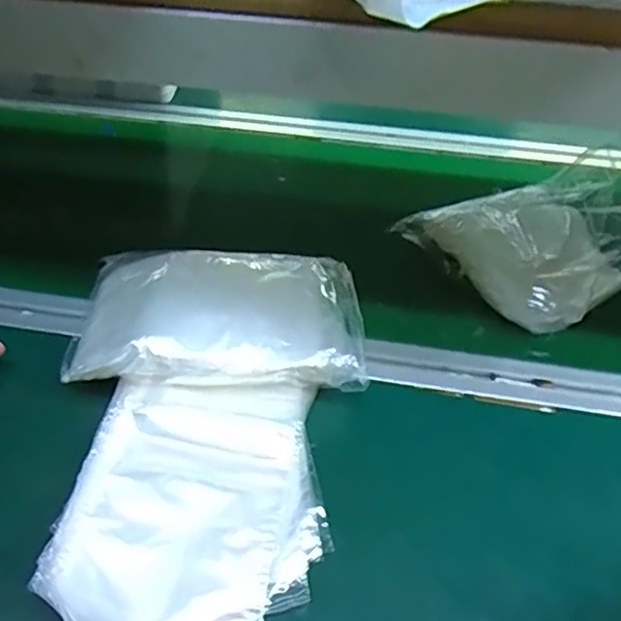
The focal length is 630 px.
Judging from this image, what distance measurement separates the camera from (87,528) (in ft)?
1.06

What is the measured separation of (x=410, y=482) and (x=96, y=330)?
0.24 meters

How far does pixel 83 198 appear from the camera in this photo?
77.1 cm

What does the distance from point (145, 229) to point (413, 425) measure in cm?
53.2

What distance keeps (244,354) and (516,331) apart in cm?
22.8

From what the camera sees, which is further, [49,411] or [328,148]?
[328,148]

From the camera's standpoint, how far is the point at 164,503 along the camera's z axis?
0.35 metres

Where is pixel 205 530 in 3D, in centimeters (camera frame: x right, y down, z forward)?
(-5.9, 12.4, 34.0)

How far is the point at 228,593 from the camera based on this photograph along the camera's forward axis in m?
0.32

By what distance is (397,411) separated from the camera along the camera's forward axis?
434 mm

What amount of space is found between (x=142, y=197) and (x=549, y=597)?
65.0 centimetres

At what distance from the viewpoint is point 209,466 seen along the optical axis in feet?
1.22

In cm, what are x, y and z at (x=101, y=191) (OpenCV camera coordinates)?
(-25.8, -14.5, 77.3)

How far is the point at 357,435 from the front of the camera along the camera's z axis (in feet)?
1.36

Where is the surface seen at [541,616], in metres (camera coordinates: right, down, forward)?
(0.124, 0.164, 0.335)

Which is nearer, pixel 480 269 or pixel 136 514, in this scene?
pixel 136 514

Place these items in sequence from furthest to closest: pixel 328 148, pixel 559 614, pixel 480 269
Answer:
pixel 328 148 → pixel 480 269 → pixel 559 614

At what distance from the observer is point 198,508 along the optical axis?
349 millimetres

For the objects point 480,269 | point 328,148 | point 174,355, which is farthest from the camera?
point 328,148

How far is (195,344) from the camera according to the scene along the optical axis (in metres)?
0.41

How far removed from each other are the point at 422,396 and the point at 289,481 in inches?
4.95

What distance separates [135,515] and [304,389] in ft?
0.47

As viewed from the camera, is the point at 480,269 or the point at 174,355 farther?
the point at 480,269
